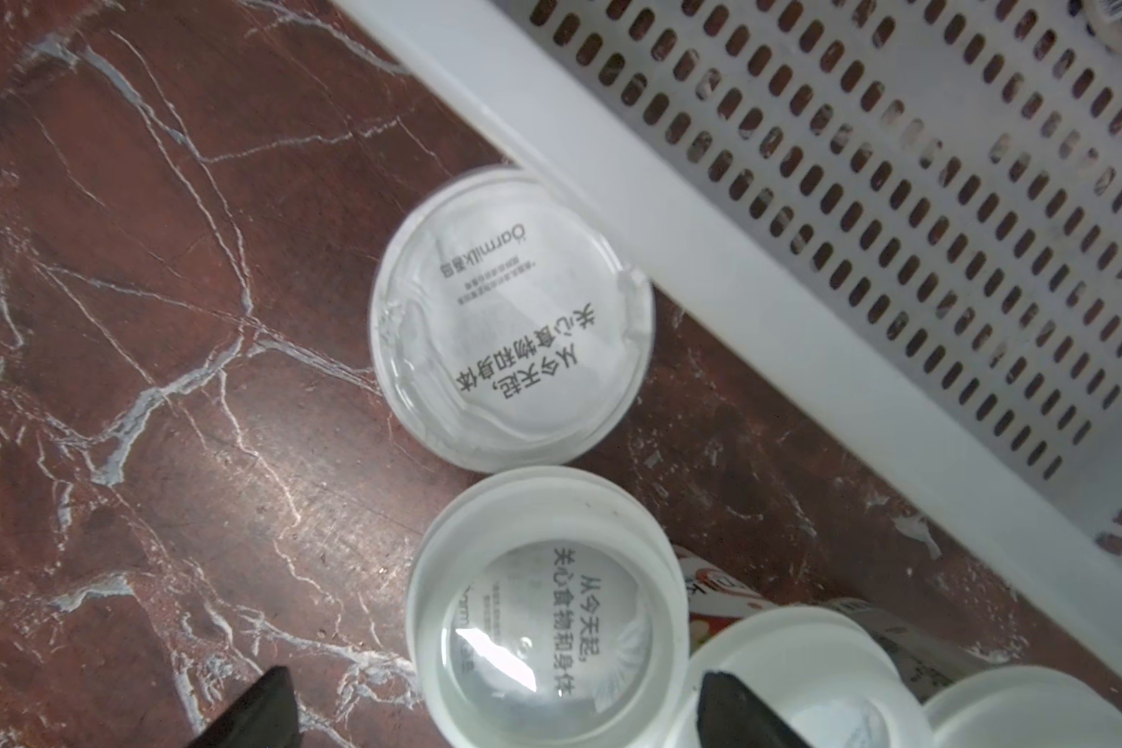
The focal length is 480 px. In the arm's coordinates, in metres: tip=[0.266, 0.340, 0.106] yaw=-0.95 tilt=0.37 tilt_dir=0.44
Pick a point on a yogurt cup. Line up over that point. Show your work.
Yogurt cup: pixel (514, 312)
Where the gripper would land: (491, 625)
Error right in the image: about 0.006 m
Error up in the image: about 0.073 m
Image right, in the arm's axes = (cos(yaw), sin(yaw)) = (cos(-0.95), sin(-0.95)) = (0.582, -0.813)
Image up, in the arm's axes = (-sin(yaw), cos(yaw)) = (0.813, 0.582)
Move = error right * image right + error up * image up = 0.006 * (0.582, -0.813) + 0.073 * (0.813, 0.582) = (0.063, 0.038) m
New position = tip + move = (0.266, 0.340) + (0.063, 0.038) = (0.329, 0.378) m
Length of the move = sqrt(0.063^2 + 0.038^2) = 0.074 m
Lined up already (within 0.02 m)? 0.074 >= 0.02, so no
